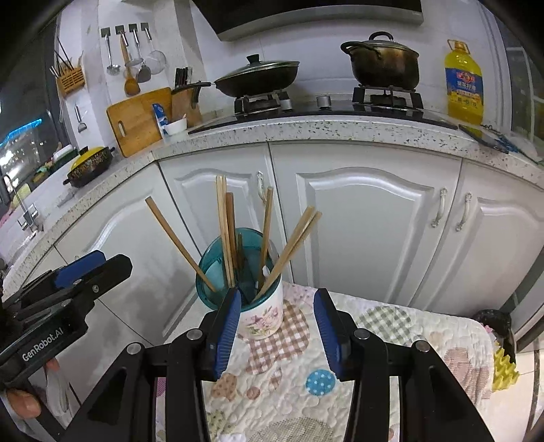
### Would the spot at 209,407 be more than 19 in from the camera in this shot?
nope

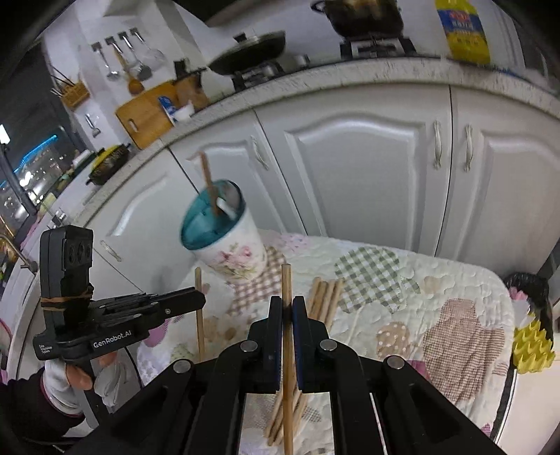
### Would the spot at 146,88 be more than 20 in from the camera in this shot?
yep

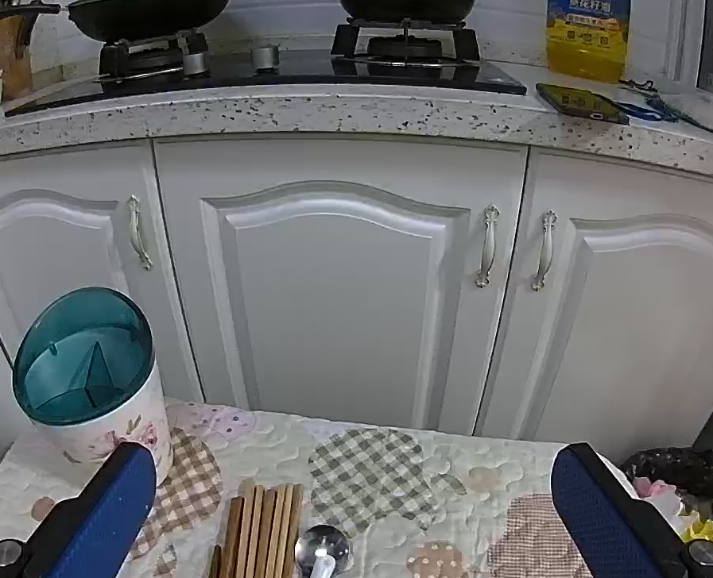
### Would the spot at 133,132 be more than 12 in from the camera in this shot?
yep

